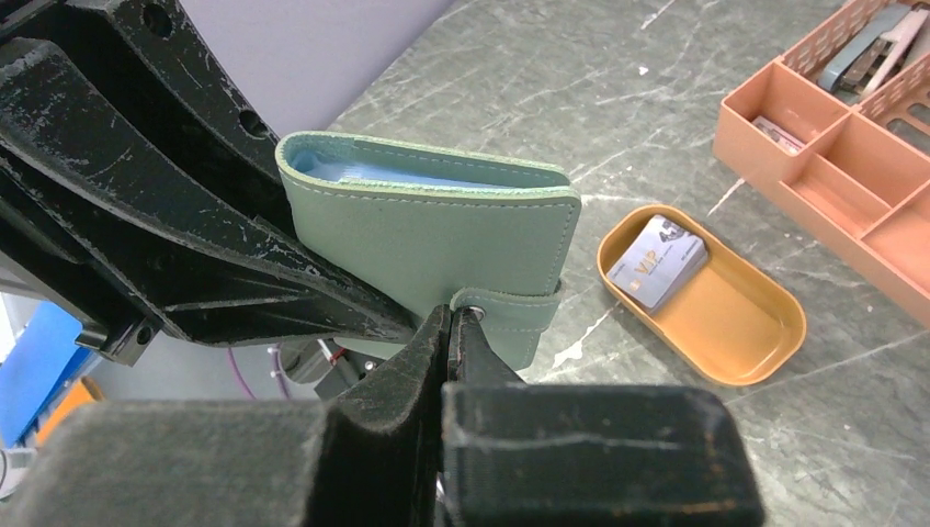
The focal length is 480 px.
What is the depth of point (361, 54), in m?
0.712
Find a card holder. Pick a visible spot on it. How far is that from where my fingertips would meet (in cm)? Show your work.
Where the fingertips would meet: pixel (455, 321), depth ≈ 14.9 cm
Card holder: pixel (453, 244), depth ≈ 12.4 cm
Forward = object depth - fingertip depth = 12.4 - 14.9 = -2.5 cm
Right of the fingertips ≈ 0.1 cm
Down from the fingertips ≈ -2.3 cm
Straight-line distance = √(forward² + right² + down²) = √((-2.5)² + 0.1² + (-2.3)²) = 3.4 cm
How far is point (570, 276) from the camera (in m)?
0.529
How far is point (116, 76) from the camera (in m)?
0.112
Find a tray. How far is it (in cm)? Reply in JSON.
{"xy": [730, 321], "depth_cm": 45.5}
